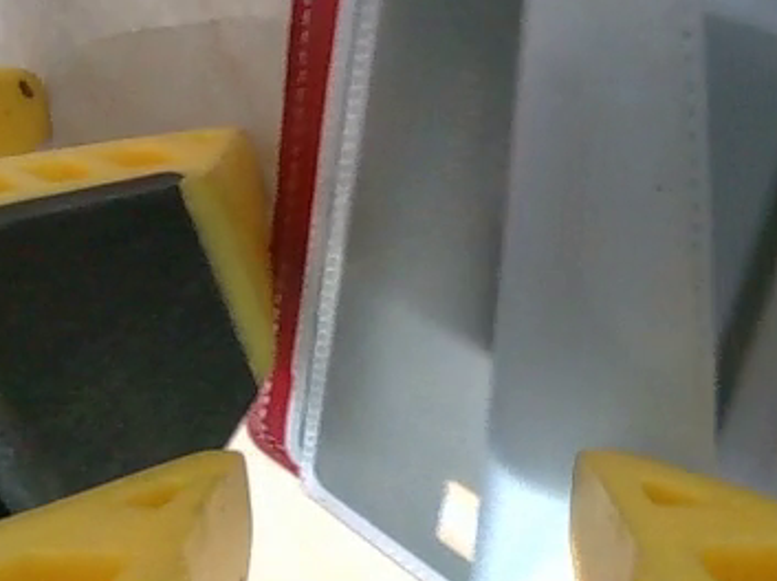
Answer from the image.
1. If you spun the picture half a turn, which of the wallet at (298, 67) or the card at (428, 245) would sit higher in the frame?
The card.
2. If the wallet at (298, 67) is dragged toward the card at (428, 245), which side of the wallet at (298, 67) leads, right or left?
Right.
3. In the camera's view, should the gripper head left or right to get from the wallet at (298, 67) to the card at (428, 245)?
Right.
